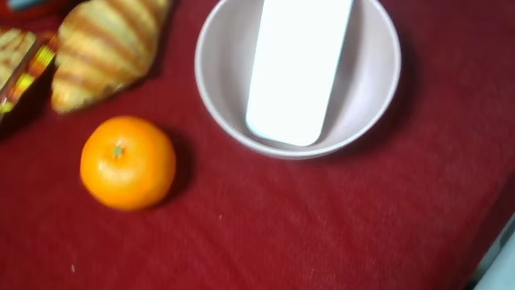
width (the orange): 0.074 m
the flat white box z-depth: 0.418 m
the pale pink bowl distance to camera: 0.429 m
